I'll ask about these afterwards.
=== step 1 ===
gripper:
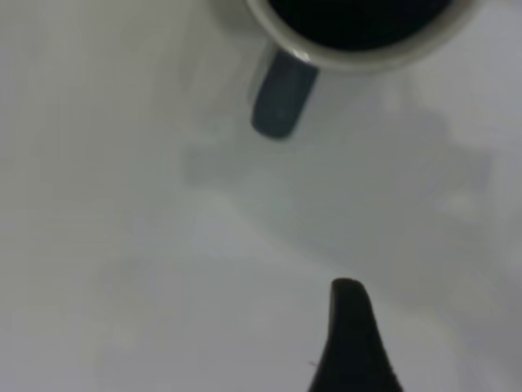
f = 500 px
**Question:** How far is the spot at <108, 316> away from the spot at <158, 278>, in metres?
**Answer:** 0.049 m

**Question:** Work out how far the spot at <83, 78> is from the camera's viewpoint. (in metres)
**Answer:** 0.276 m

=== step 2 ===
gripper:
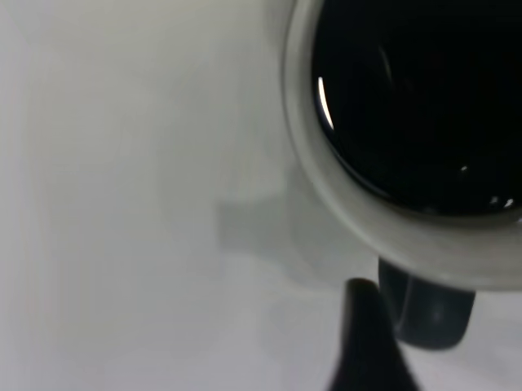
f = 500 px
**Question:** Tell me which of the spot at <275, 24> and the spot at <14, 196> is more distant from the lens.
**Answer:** the spot at <14, 196>

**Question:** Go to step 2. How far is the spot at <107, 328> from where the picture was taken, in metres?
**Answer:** 0.260 m

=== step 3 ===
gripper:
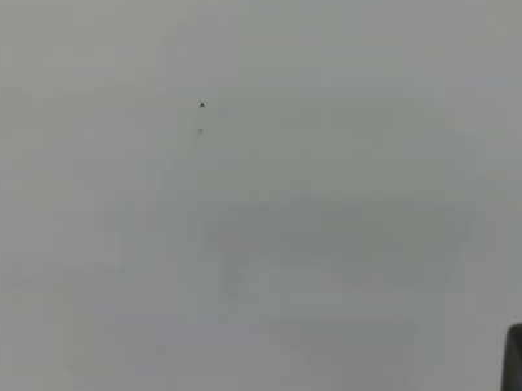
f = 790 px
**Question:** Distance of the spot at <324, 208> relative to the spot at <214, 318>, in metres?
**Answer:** 0.098 m

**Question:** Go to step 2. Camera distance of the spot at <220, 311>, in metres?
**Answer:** 0.247 m

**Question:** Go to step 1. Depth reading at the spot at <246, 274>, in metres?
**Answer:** 0.321 m

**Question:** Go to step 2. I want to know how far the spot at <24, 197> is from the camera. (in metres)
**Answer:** 0.238 m

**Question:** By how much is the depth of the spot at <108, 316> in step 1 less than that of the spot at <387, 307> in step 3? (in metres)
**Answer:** 0.129 m

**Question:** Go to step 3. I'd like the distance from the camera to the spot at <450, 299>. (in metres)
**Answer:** 0.470 m

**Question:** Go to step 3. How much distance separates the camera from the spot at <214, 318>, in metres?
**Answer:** 0.480 m

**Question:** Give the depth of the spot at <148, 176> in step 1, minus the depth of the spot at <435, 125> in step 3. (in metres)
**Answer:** -0.224 m

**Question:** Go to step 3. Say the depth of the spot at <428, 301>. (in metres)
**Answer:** 0.471 m

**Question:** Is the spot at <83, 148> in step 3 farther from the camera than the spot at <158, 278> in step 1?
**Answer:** yes

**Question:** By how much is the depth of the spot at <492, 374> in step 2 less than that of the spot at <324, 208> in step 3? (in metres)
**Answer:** 0.267 m

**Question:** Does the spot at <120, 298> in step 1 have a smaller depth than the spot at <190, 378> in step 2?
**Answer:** no

